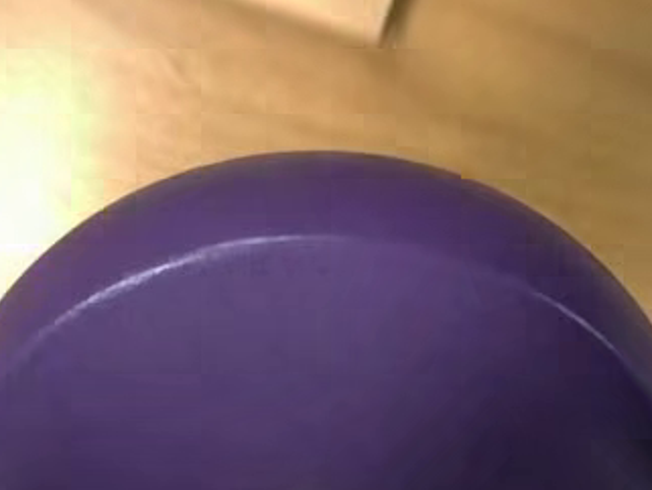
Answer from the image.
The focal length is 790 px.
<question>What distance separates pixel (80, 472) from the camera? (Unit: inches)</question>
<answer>The camera is 2.7in from pixel (80, 472).</answer>
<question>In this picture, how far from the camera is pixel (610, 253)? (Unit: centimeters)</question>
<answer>Looks like 27.9cm.</answer>
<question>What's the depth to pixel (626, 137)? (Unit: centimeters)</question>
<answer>It's 26.9cm away.</answer>
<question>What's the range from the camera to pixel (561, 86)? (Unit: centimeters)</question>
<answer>It's roughly 26.5cm from the lens.</answer>
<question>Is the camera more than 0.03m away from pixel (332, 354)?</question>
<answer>yes</answer>
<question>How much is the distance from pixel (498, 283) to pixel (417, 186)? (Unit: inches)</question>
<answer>Roughly 0.4in.</answer>
